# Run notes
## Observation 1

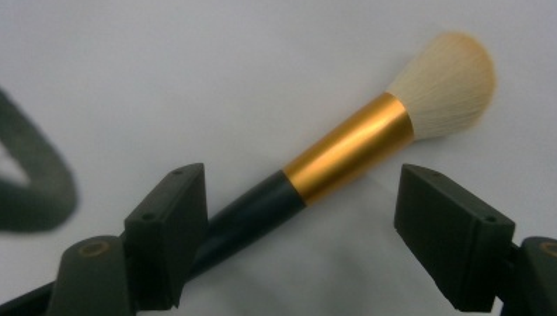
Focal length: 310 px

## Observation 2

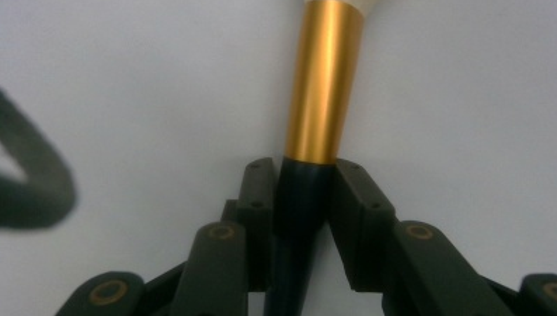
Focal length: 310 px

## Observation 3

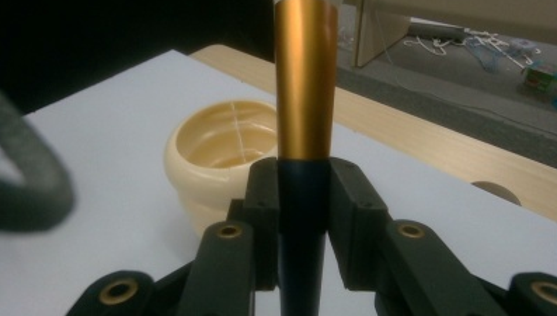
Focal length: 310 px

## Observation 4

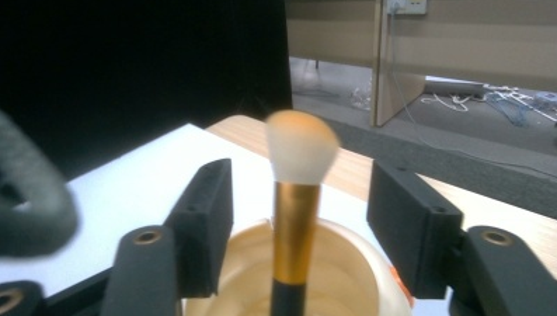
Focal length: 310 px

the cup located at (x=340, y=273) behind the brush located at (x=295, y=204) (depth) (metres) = 0.032
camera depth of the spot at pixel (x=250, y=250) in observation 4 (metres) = 0.166
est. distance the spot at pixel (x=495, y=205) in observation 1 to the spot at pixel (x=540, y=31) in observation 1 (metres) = 0.074
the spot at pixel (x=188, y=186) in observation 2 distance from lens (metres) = 0.116
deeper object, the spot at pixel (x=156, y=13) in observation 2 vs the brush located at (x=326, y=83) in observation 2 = spot at pixel (x=156, y=13) in observation 2
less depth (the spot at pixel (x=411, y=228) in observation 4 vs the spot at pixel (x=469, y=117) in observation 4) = spot at pixel (x=411, y=228) in observation 4
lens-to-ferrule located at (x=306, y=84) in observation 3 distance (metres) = 0.079
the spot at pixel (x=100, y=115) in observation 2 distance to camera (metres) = 0.113
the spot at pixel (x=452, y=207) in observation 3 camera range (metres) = 0.283
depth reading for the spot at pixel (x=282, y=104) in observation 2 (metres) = 0.112
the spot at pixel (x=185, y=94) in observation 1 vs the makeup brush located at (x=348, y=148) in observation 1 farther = spot at pixel (x=185, y=94) in observation 1
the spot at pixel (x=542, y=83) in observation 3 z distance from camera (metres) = 1.553
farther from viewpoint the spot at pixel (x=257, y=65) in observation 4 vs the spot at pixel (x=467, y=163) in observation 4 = spot at pixel (x=467, y=163) in observation 4
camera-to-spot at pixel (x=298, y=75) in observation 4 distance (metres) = 2.482
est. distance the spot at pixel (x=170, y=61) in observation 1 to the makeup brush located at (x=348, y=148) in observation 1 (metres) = 0.084
